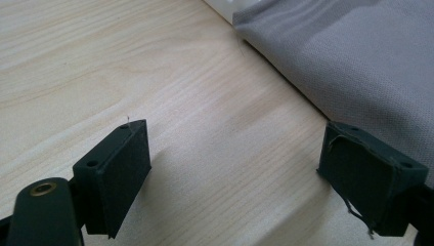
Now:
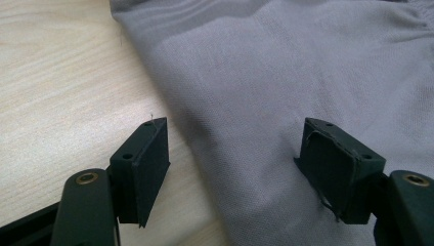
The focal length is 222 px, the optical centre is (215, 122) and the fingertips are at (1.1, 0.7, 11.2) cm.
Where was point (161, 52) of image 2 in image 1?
[313, 50]
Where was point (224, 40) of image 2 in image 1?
[371, 28]
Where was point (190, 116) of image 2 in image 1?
[371, 105]
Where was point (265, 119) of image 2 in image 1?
out of view
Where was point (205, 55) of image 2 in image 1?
[362, 44]
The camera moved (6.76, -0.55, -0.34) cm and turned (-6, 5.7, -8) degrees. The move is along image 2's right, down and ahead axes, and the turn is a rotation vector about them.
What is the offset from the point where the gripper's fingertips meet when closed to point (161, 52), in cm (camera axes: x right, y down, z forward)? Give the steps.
Same point in image 1: (313, 50)
Lens distortion: small
Without the rotation = (313, 50) rotated by (6, -5.7, 8) degrees = (301, 40)
Parallax in x = 301 − 161 = 140 px
Pixels from centre = 301 − 215 = 86 px
Depth = (focal length × move right − pixels from centre × move ahead) ÷ parallax = (222 × 6.76 − 86 × (-0.34)) ÷ 140 = (1500.72 − (-29.24)) ÷ 140 = 1529.96 ÷ 140 = 10.9 cm
Right of the camera = (x − centre x) × depth ÷ focal length = (161 − 215) × 10.9 ÷ 222 = -2.7 cm
Down from the camera = (y − centre y) × depth ÷ focal length = (52 − 122) × 10.9 ÷ 222 = -3.4 cm
Offset = (right, down, depth) − fingertips = (-2.7, -3.4, 10.9) − (1.1, 0.7, 11.2) = (-3.8, -4.1, -0.3) cm
Would the fingertips close on that exact spot? no
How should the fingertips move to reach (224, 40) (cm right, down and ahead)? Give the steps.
Same point in image 1: (371, 28)
Lens distortion: small
Without the rotation = (371, 28) rotated by (6, -5.7, 8) degrees = (359, 28)
Parallax in x = 359 − 224 = 135 px
Pixels from centre = 359 − 215 = 144 px
Depth = (focal length × move right − pixels from centre × move ahead) ÷ parallax = (222 × 6.76 − 144 × (-0.34)) ÷ 135 = (1500.72 − (-48.96)) ÷ 135 = 1549.68 ÷ 135 = 11.5 cm
Right of the camera = (x − centre x) × depth ÷ focal length = (224 − 215) × 11.5 ÷ 222 = 0.5 cm
Down from the camera = (y − centre y) × depth ÷ focal length = (40 − 122) × 11.5 ÷ 222 = -4.2 cm
Offset = (right, down, depth) − fingertips = (0.5, -4.2, 11.5) − (1.1, 0.7, 11.2) = (-0.6, -4.9, 0.3) cm
Would the fingertips close on that exact spot? no
